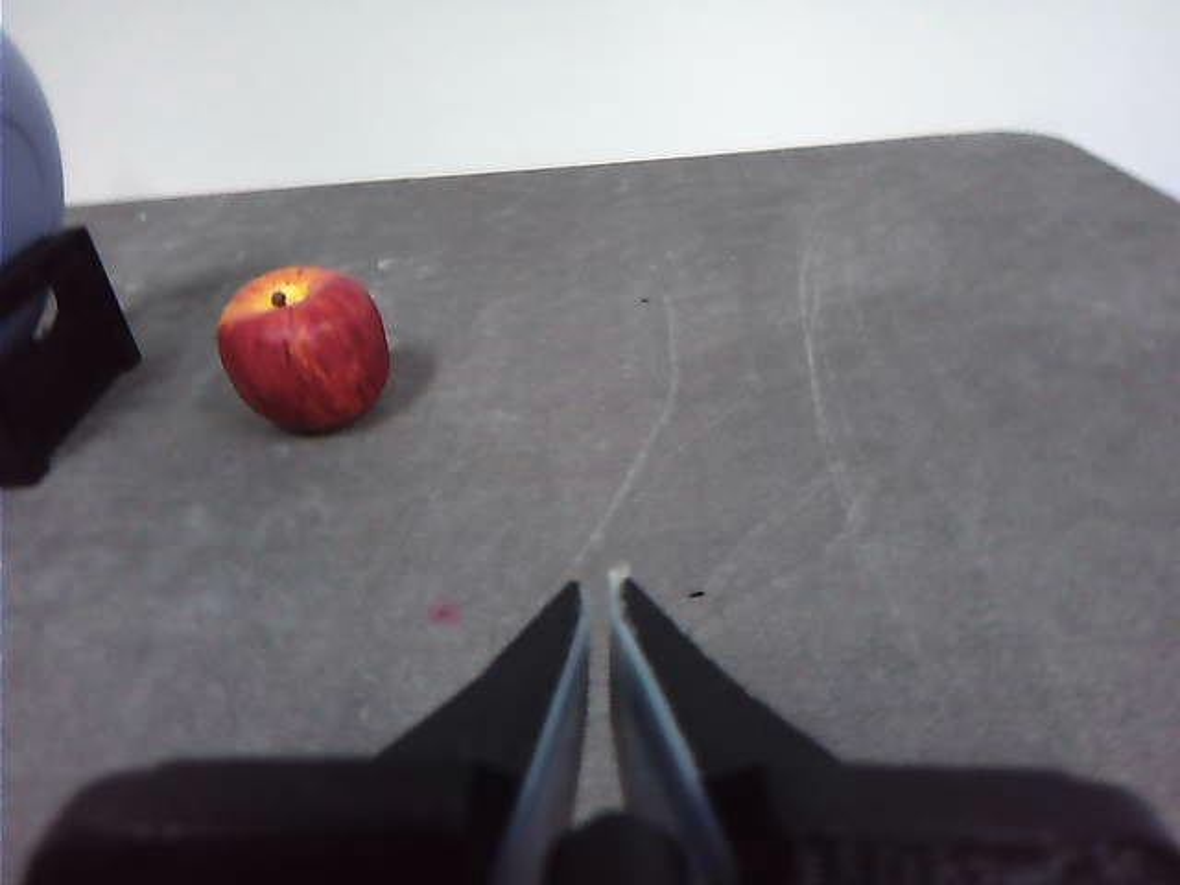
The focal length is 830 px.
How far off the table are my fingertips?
approximately 116 millimetres
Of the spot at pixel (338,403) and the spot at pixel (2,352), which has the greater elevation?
the spot at pixel (2,352)
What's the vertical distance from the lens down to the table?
approximately 213 millimetres
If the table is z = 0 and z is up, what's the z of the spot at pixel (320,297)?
approximately 64 millimetres
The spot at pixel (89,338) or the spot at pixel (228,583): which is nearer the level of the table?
the spot at pixel (228,583)
